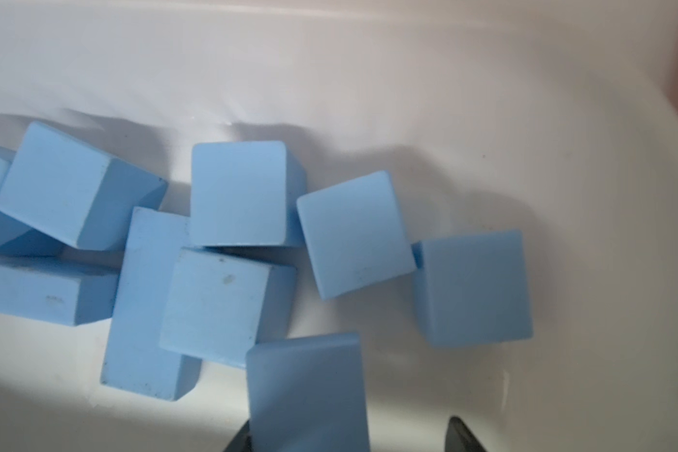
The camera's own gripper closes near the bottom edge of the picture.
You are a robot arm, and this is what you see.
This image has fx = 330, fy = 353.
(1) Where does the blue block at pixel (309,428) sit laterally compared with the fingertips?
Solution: 1.1 cm to the left
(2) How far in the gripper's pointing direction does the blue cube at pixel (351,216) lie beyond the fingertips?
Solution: about 2.9 cm
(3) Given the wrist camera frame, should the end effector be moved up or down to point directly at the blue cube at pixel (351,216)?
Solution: up
